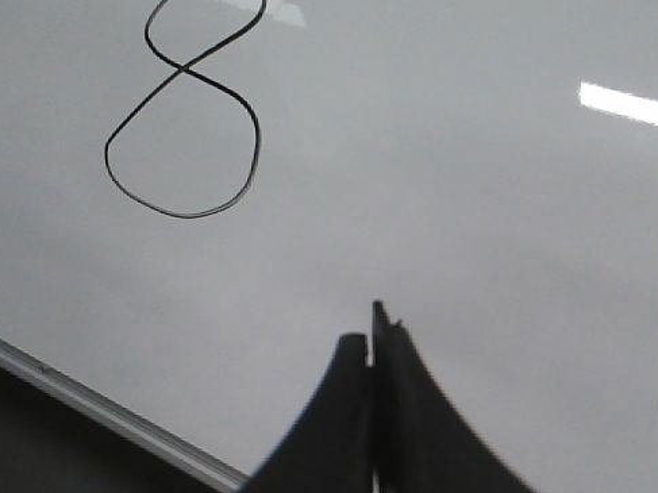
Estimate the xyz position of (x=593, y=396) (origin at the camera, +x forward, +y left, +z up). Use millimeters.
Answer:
(329, -131, -74)

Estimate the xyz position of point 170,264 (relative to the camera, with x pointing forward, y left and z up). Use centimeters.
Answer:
(42.6, 9.9, -1.1)

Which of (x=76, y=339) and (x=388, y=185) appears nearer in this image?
(x=388, y=185)

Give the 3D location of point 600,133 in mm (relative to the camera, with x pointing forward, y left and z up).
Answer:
(313, -131, 55)

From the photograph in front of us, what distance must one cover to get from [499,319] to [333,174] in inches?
4.70

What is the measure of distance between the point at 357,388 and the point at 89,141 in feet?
1.280

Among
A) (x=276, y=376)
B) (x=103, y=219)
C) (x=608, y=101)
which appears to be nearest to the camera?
(x=608, y=101)

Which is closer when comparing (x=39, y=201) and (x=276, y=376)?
(x=276, y=376)

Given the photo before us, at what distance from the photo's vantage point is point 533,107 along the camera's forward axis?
1.064 ft

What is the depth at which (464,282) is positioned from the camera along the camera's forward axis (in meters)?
0.350

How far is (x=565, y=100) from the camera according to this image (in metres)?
0.318

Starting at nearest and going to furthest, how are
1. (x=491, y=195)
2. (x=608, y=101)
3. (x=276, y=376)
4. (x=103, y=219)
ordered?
1. (x=608, y=101)
2. (x=491, y=195)
3. (x=276, y=376)
4. (x=103, y=219)

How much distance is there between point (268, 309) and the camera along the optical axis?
1.313 feet

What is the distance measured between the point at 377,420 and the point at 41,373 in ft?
1.484

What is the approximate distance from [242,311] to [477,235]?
0.151 meters

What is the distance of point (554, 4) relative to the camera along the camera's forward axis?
1.028 ft

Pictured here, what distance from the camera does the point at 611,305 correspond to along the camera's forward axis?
1.053 ft

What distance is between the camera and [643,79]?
0.992 ft

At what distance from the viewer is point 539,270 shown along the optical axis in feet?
1.092

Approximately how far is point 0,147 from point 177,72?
153 mm

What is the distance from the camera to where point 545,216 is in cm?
32.9

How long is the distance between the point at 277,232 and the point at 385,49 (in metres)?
0.122
